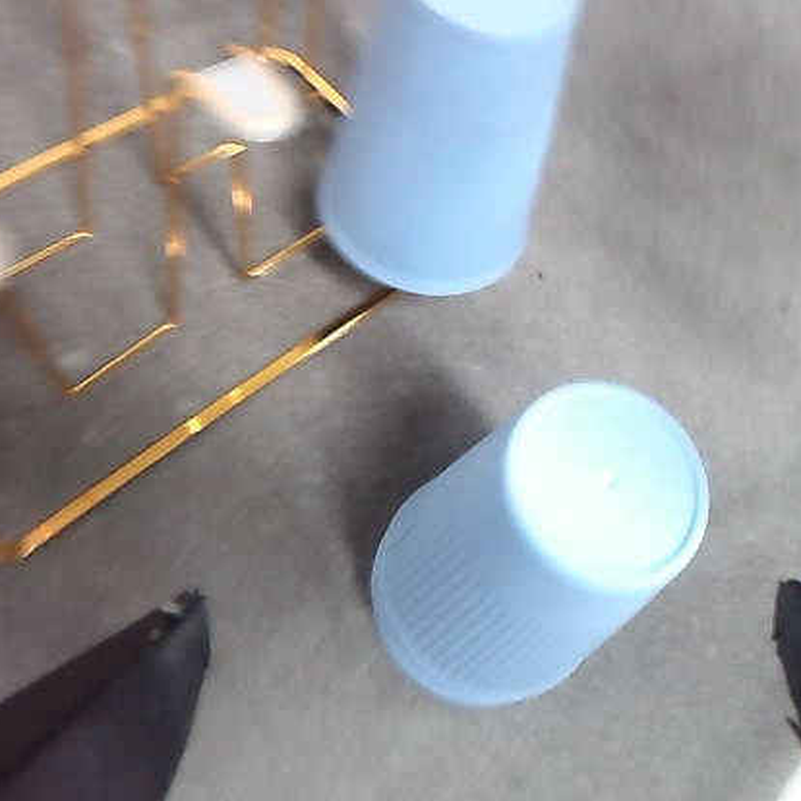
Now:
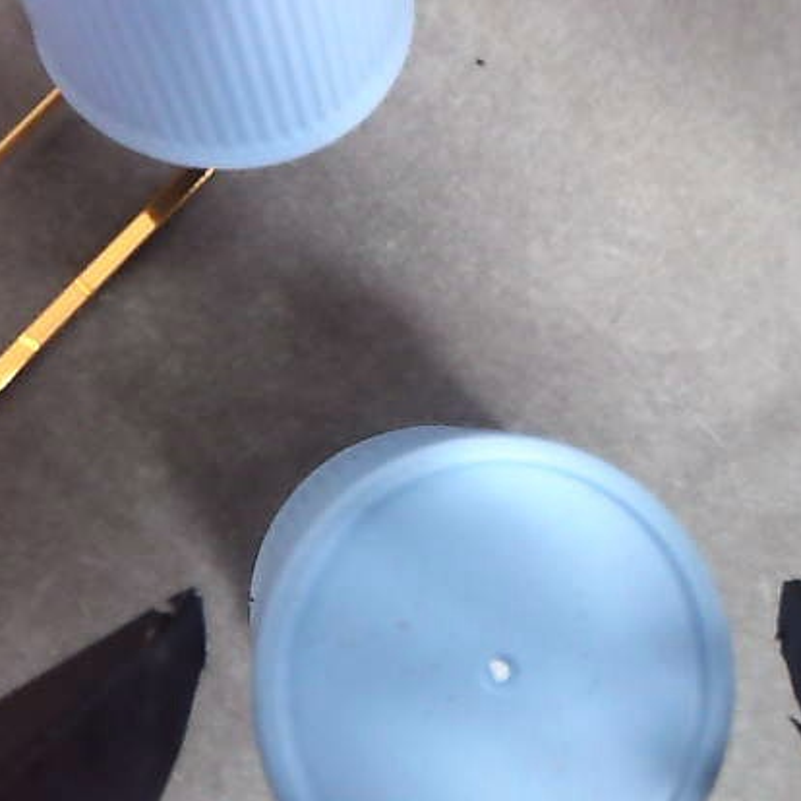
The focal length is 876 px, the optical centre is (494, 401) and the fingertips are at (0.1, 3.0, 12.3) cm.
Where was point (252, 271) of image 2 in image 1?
[392, 368]
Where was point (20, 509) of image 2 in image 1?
[224, 484]
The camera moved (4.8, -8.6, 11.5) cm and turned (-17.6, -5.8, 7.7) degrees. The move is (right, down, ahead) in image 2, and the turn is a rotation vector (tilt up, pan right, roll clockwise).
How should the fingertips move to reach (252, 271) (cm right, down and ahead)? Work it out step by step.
Match in image 1: (392, 368)
Lens distortion: small
With the camera's turn undone = (392, 368) rotated by (17.6, 5.8, -7.7) degrees = (456, 97)
Parallax in x = 456 − 252 = 204 px
Pixels from centre = 456 − 494 = -38 px
Depth = (focal length × move right − pixels from centre × move ahead) ÷ parallax = (876 × 4.8 − (-38) × 11.5) ÷ 204 = (4204.8 − (-437)) ÷ 204 = 4641.8 ÷ 204 = 22.8 cm
Right of the camera = (x − centre x) × depth ÷ focal length = (252 − 494) × 22.8 ÷ 876 = -6.3 cm
Down from the camera = (y − centre y) × depth ÷ focal length = (271 − 401) × 22.8 ÷ 876 = -3.4 cm
From the fingertips = (right, down, depth) − fingertips = (-6.3, -3.4, 22.8) − (0.1, 3.0, 12.3) = (-6.4, -6.4, 10.5) cm
Is that point where the fingertips would close? no
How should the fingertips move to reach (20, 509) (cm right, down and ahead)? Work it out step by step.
Match in image 1: (224, 484)
Lens distortion: small
With the camera's turn undone = (224, 484) rotated by (17.6, 5.8, -7.7) degrees = (311, 243)
Parallax in x = 311 − 20 = 291 px
Pixels from centre = 311 − 494 = -183 px
Depth = (focal length × move right − pixels from centre × move ahead) ÷ parallax = (876 × 4.8 − (-183) × 11.5) ÷ 291 = (4204.8 − (-2104.5)) ÷ 291 = 6309.3 ÷ 291 = 21.7 cm
Right of the camera = (x − centre x) × depth ÷ focal length = (20 − 494) × 21.7 ÷ 876 = -11.7 cm
Down from the camera = (y − centre y) × depth ÷ focal length = (509 − 401) × 21.7 ÷ 876 = 2.7 cm
From the fingertips = (right, down, depth) − fingertips = (-11.7, 2.7, 21.7) − (0.1, 3.0, 12.3) = (-11.8, -0.3, 9.4) cm
Is that point where the fingertips would close? no
